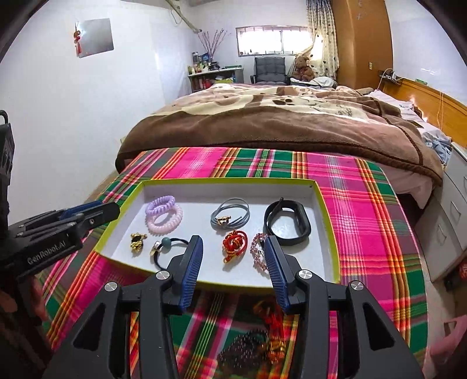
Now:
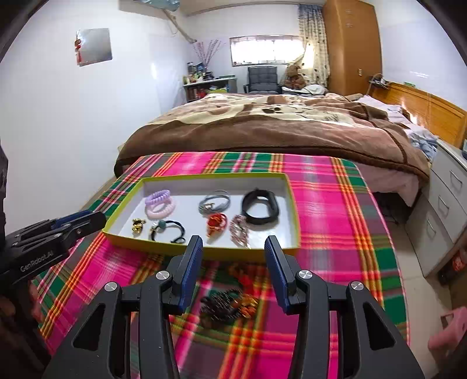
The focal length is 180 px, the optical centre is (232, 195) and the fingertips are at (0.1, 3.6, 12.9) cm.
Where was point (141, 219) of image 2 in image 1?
[140, 234]
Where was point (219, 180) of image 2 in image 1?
[234, 186]
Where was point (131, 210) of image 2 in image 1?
[129, 220]
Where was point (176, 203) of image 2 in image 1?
[182, 214]
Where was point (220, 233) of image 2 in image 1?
[239, 257]
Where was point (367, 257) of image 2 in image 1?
[399, 282]
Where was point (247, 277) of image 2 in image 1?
[274, 316]
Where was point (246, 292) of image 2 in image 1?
[273, 333]
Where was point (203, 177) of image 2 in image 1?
[215, 181]
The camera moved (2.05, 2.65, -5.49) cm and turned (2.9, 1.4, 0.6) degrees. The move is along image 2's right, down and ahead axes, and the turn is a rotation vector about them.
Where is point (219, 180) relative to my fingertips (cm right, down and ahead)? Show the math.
Match in image 1: (234, 186)
Lens distortion: small
Without the rotation = (234, 186) rotated by (-2.9, -1.4, -0.6) degrees = (230, 195)
Disparity in y = 195 − 180 = 15 px
Pixels from centre = 195 − 195 = 0 px
Depth = (focal length × move down − pixels from centre × move ahead) ÷ disparity = (180 × 2.65 − 0 × (-5.49)) ÷ 15 = (477 − 0) ÷ 15 = 477 ÷ 15 = 31.8 cm
Right of the camera = (x − centre x) × depth ÷ focal length = (219 − 232) × 31.8 ÷ 180 = -2.3 cm
Down from the camera = (y − centre y) × depth ÷ focal length = (180 − 195) × 31.8 ÷ 180 = -2.6 cm
Offset = (right, down, depth) − fingertips = (-2.3, -2.6, 31.8) − (0.1, 3.6, 12.9) = (-2.4, -6.2, 18.9) cm
Is that point where the fingertips would close? no
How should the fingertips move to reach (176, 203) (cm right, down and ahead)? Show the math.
Match in image 1: (182, 214)
Lens distortion: small
Without the rotation = (182, 214) rotated by (-2.9, -1.4, -0.6) degrees = (177, 224)
Disparity in y = 224 − 203 = 21 px
Pixels from centre = 224 − 195 = 29 px
Depth = (focal length × move down − pixels from centre × move ahead) ÷ disparity = (180 × 2.65 − 29 × (-5.49)) ÷ 21 = (477 − (-159.21)) ÷ 21 = 636.21 ÷ 21 = 30.3 cm
Right of the camera ≈ -9.7 cm
Down from the camera ≈ 1.4 cm
Offset = (right, down, depth) − fingertips = (-9.7, 1.4, 30.3) − (0.1, 3.6, 12.9) = (-9.8, -2.2, 17.4) cm
Is that point where the fingertips would close? no
